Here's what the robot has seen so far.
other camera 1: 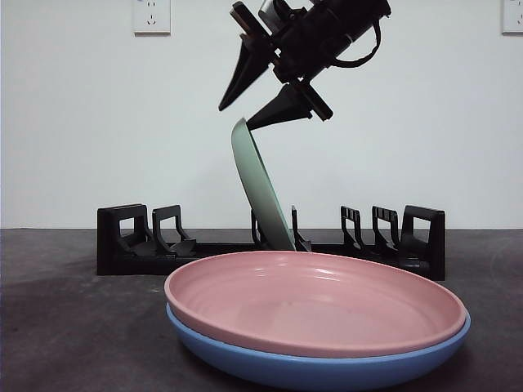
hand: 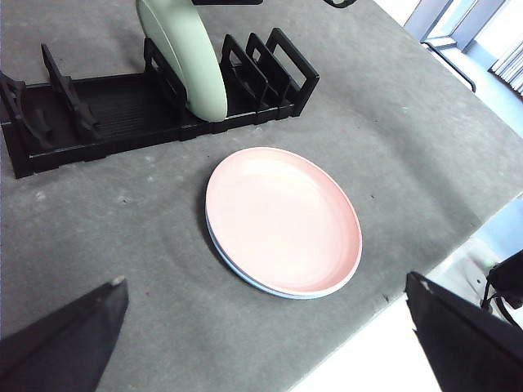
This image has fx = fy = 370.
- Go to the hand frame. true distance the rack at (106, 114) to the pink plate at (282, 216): 255 millimetres
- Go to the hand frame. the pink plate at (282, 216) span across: 200 millimetres
